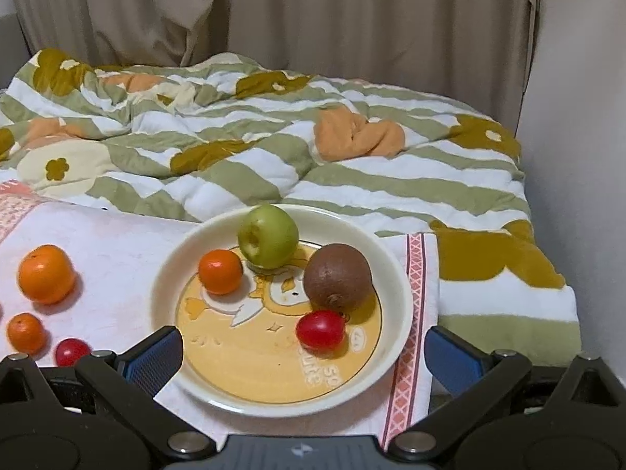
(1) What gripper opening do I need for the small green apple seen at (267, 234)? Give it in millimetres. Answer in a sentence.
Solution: For the small green apple seen at (267, 234), the width is 49 mm.
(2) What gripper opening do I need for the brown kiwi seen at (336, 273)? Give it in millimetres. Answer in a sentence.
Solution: For the brown kiwi seen at (336, 273), the width is 51 mm.
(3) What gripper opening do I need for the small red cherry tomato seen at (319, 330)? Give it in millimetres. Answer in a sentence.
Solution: For the small red cherry tomato seen at (319, 330), the width is 35 mm.
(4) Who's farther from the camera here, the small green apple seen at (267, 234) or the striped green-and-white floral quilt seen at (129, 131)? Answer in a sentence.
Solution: Out of the small green apple seen at (267, 234) and the striped green-and-white floral quilt seen at (129, 131), the one further from the camera is the striped green-and-white floral quilt.
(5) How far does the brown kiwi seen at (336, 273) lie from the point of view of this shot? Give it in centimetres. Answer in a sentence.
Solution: Looking through the camera, the brown kiwi seen at (336, 273) is about 28.2 cm away.
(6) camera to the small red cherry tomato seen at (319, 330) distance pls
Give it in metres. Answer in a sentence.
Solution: The depth of the small red cherry tomato seen at (319, 330) is 0.263 m.
